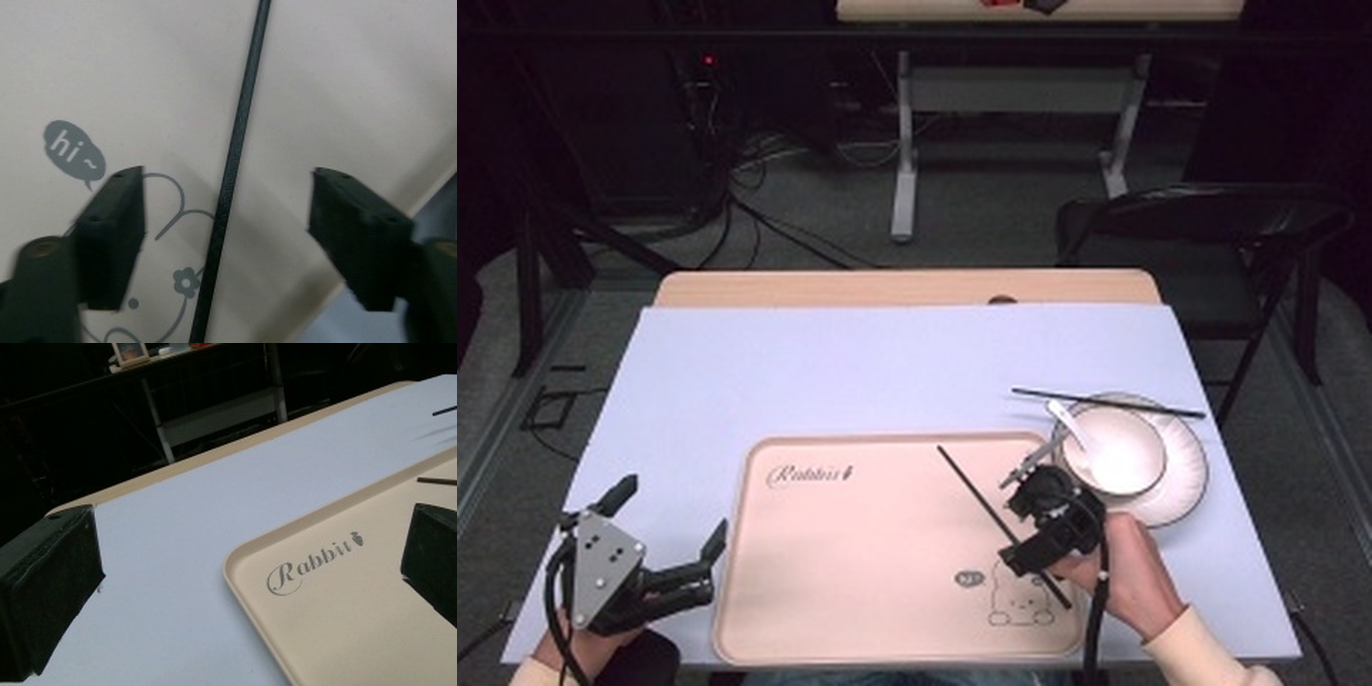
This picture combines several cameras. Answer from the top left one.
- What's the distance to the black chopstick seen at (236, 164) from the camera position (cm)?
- 13.0 cm.
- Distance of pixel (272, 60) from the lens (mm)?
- 133 mm.
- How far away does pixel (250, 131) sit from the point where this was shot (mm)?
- 131 mm.
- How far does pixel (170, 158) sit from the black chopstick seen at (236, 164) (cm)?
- 2.8 cm.
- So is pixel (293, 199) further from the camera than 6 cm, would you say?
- Yes.
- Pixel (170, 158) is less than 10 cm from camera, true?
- No.
